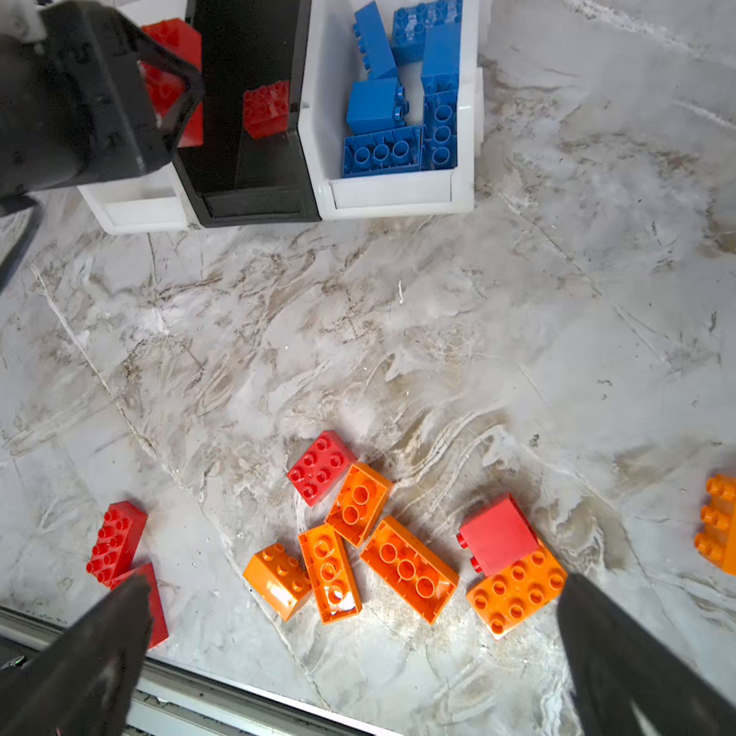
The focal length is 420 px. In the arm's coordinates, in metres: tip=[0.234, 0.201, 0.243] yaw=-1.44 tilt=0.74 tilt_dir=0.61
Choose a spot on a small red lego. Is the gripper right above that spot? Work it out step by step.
Small red lego: pixel (118, 538)
Where the gripper would land: (471, 487)
Gap right in the picture ≈ -0.317 m
Gap up in the picture ≈ -0.051 m
Picture right, in the arm's axes = (cos(yaw), sin(yaw)) = (cos(-1.44), sin(-1.44)) = (0.130, -0.991)
Picture up, in the arm's axes = (-sin(yaw), cos(yaw)) = (0.991, 0.130)
Move = gap right × picture right + gap up × picture up = -0.317 × (0.130, -0.991) + (-0.051) × (0.991, 0.130) = (-0.092, 0.308) m
Target = tip + move = (0.234, 0.201) + (-0.092, 0.308) = (0.142, 0.509) m
Length of the move = √((-0.092)² + 0.308²) = 0.321 m
Lined up (within 0.02 m)? 0.321 ≥ 0.02, so no
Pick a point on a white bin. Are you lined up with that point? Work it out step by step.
White bin: pixel (419, 192)
Where the gripper would land: (471, 487)
Gap right in the picture ≈ -0.019 m
Gap up in the picture ≈ 0.197 m
Picture right, in the arm's axes = (cos(yaw), sin(yaw)) = (cos(-1.44), sin(-1.44)) = (0.130, -0.991)
Picture up, in the arm's axes = (-sin(yaw), cos(yaw)) = (0.991, 0.130)
Move = gap right × picture right + gap up × picture up = -0.019 × (0.130, -0.991) + 0.197 × (0.991, 0.130) = (0.193, 0.044) m
Target = tip + move = (0.234, 0.201) + (0.193, 0.044) = (0.427, 0.245) m
Length of the move = √(0.193² + 0.044²) = 0.198 m
Lined up (within 0.02 m)? 0.198 ≥ 0.02, so no
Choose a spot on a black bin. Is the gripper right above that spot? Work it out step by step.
Black bin: pixel (229, 172)
Where the gripper would land: (471, 487)
Gap right in the picture ≈ -0.206 m
Gap up in the picture ≈ 0.268 m
Picture right, in the arm's axes = (cos(yaw), sin(yaw)) = (cos(-1.44), sin(-1.44)) = (0.130, -0.991)
Picture up, in the arm's axes = (-sin(yaw), cos(yaw)) = (0.991, 0.130)
Move = gap right × picture right + gap up × picture up = -0.206 × (0.130, -0.991) + 0.268 × (0.991, 0.130) = (0.239, 0.239) m
Target = tip + move = (0.234, 0.201) + (0.239, 0.239) = (0.473, 0.440) m
Length of the move = √(0.239² + 0.239²) = 0.338 m
Lined up (within 0.02 m)? 0.338 ≥ 0.02, so no
